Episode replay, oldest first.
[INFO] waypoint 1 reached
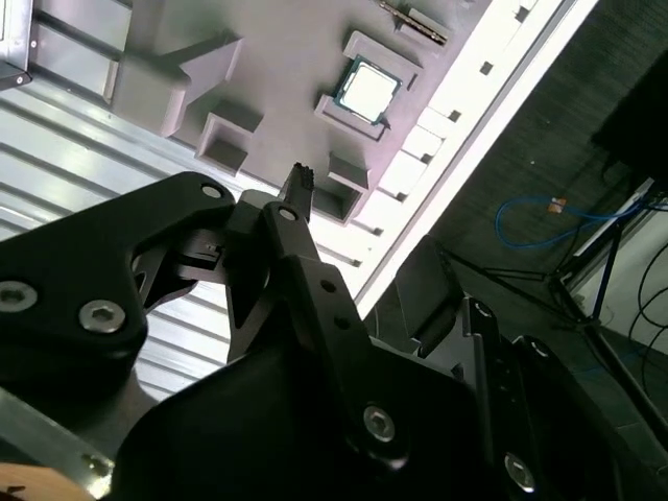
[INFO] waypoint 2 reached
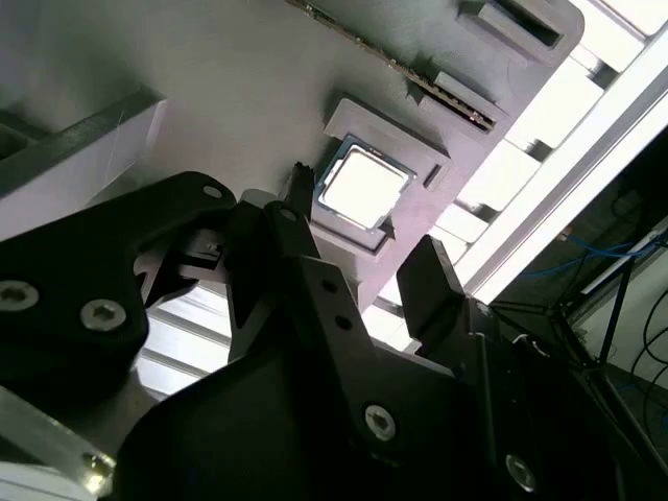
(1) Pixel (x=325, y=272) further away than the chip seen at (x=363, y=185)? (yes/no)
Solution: no
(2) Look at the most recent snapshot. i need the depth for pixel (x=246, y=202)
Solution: roughly 124 mm
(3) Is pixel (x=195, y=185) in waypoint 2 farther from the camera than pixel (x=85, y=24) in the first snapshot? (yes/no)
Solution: no
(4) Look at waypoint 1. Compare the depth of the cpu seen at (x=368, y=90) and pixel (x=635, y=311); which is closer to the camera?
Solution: the cpu seen at (x=368, y=90)
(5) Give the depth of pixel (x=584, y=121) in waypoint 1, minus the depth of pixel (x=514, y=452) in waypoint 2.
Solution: 1079 mm
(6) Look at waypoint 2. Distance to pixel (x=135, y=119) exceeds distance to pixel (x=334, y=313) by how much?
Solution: roughly 83 mm
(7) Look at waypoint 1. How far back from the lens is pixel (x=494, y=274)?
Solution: roughly 1328 mm
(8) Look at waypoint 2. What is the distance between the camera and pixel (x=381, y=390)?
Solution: roughly 72 mm
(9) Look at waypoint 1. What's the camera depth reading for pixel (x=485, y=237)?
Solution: roughly 1365 mm
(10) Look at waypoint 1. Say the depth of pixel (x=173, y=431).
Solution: roughly 57 mm
